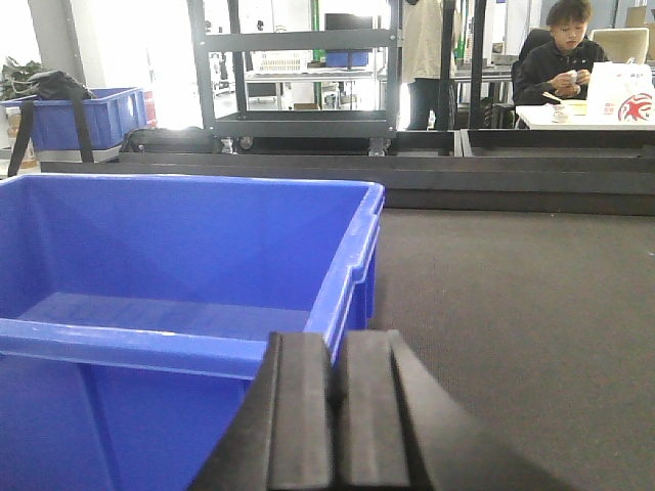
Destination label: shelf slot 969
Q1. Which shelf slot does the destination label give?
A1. Slot 969

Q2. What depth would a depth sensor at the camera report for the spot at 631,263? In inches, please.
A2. 29.0 in

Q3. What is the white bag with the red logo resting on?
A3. A white table

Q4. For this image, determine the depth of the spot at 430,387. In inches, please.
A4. 3.7 in

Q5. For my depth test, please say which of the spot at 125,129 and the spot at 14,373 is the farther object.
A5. The spot at 125,129

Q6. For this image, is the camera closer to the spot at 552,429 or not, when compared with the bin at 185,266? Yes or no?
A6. Yes

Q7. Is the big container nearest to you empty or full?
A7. It looks empty

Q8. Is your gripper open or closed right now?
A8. Closed

